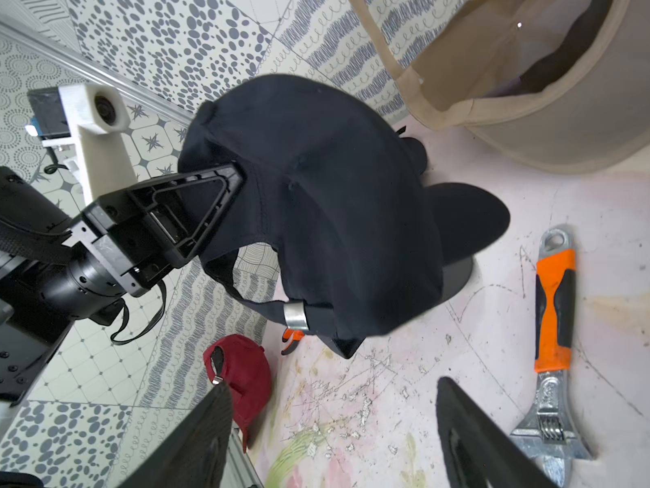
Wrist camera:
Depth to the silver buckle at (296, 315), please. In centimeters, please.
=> The z-distance from the camera to the silver buckle at (296, 315) is 17.9 centimetres.
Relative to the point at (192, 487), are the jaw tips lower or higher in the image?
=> In the image, the jaw tips appear higher than the point at (192, 487).
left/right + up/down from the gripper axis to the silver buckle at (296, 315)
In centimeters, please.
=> The sideways and vertical offset from the gripper's axis to the silver buckle at (296, 315) is 2.3 centimetres left and 3.4 centimetres down.
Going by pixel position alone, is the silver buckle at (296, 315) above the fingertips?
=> Yes.
